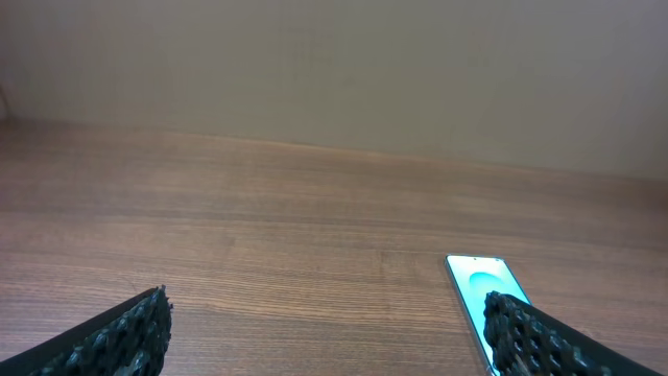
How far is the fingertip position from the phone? about 12.4 inches
